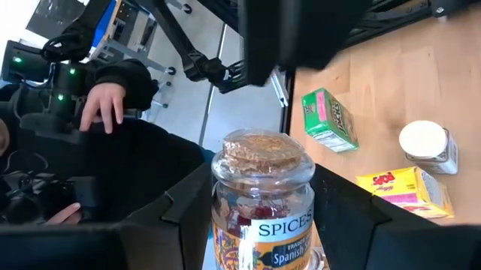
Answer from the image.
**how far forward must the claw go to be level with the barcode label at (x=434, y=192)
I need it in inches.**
5.4 inches.

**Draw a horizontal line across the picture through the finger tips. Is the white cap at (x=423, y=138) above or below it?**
Above.

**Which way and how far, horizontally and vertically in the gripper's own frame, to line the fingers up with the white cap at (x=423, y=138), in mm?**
Right: 204 millimeters, then down: 49 millimeters.

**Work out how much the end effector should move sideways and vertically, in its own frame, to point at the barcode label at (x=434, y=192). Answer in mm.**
Right: 211 millimeters, then down: 103 millimeters.

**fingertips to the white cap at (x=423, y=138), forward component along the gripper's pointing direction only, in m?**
0.166 meters.

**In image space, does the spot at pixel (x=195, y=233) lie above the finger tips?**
No.

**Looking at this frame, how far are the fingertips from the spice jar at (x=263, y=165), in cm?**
3.1 centimeters.

